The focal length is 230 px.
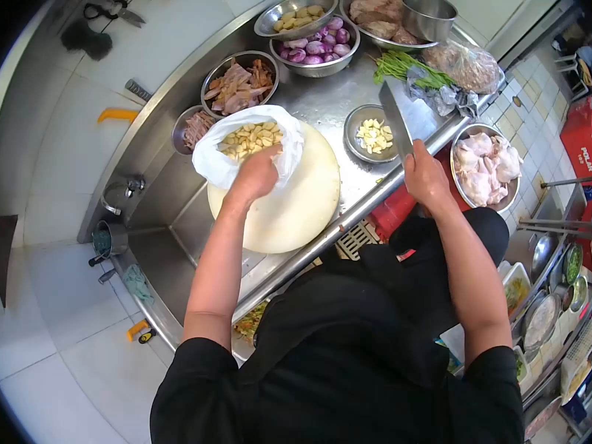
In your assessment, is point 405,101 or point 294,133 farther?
point 405,101

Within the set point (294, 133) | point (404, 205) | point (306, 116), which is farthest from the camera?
point (404, 205)

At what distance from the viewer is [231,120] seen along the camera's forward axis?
44.9 centimetres

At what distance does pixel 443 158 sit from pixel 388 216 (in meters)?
0.409

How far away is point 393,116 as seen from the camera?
0.425 metres

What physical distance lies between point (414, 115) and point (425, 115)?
0.123ft

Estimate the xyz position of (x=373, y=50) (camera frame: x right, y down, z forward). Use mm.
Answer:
(253, -594, 579)

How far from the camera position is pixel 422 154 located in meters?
0.346

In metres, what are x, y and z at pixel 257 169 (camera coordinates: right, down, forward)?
(-0.071, -0.096, 0.401)

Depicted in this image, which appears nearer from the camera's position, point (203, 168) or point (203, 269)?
point (203, 269)

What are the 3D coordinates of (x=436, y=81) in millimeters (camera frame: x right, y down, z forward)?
(446, -463, 527)

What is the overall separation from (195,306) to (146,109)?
614 mm

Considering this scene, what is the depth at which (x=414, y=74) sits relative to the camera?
0.532 m

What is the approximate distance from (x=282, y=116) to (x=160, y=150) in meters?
0.588

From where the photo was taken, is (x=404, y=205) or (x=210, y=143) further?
(x=404, y=205)

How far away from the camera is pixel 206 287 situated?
0.365 m

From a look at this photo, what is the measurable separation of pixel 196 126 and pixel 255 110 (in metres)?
0.338

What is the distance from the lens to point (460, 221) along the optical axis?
0.958ft

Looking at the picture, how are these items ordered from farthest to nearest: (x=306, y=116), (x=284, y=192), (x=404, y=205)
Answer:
(x=404, y=205) → (x=306, y=116) → (x=284, y=192)

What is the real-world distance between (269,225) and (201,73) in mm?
556

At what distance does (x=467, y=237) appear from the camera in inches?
11.02

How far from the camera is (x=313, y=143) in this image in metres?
0.543

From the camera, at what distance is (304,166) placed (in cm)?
55.4
